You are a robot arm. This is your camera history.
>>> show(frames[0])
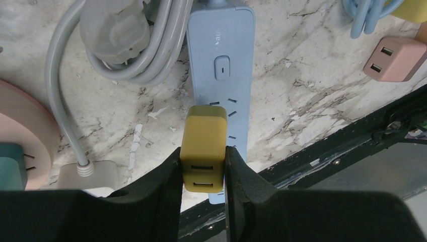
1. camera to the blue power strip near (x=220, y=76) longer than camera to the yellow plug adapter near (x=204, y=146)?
Yes.
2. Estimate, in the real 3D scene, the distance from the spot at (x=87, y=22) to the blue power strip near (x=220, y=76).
3.4 in.
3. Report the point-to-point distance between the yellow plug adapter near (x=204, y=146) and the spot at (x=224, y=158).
0.5 in.
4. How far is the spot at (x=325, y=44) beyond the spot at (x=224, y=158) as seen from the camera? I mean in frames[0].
3.1 in.
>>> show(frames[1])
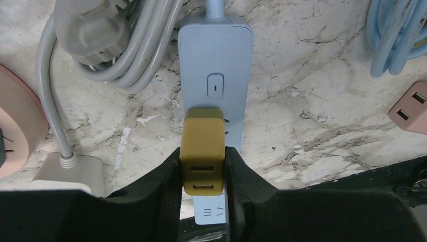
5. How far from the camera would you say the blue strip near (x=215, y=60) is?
5.1 in.
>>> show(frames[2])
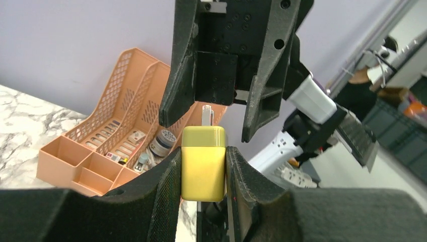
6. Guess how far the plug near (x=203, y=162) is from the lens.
4.3 in.
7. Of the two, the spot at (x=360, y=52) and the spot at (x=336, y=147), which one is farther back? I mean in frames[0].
The spot at (x=336, y=147).
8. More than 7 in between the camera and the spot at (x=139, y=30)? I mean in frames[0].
No.
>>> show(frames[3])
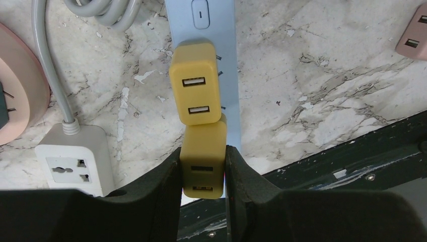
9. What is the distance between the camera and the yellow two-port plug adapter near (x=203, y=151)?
4.7 in.
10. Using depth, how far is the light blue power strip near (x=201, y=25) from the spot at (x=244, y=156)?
6.2 in.
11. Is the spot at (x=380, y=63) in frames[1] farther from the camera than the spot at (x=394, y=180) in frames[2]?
No.
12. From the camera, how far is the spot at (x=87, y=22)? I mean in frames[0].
4.0 in.
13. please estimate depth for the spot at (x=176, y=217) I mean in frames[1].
3.9 in.
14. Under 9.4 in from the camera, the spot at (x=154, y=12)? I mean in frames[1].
Yes.
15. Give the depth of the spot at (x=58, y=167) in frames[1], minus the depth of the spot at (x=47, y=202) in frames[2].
6.4 in.
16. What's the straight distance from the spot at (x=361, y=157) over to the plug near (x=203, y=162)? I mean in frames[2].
27.0 in.
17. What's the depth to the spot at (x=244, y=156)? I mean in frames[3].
10.0 in.
